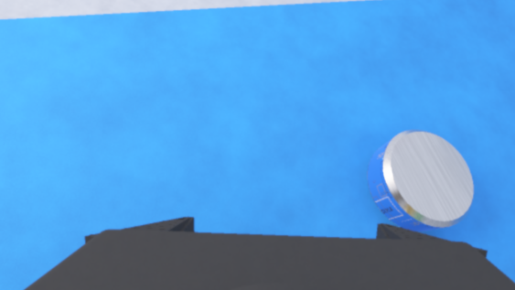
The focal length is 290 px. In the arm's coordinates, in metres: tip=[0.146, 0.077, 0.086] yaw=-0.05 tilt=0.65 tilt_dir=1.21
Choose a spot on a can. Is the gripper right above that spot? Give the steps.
Can: at (420, 181)
Going straight down, the gripper lands at: (266, 240)
Error right in the picture ≈ 0.117 m
Error up in the picture ≈ 0.050 m
Picture right, in the arm's axes = (cos(yaw), sin(yaw)) = (cos(-0.05), sin(-0.05)) = (0.999, -0.050)
Picture up, in the arm's axes = (-sin(yaw), cos(yaw)) = (0.050, 0.999)
Move = error right × picture right + error up × picture up = 0.117 × (0.999, -0.050) + 0.050 × (0.050, 0.999) = (0.119, 0.044) m
Goal = tip + move = (0.146, 0.077) + (0.119, 0.044) = (0.265, 0.121) m
Distance to move = √(0.119² + 0.044²) = 0.127 m
Lined up (within 0.02 m)? 0.127 ≥ 0.02, so no
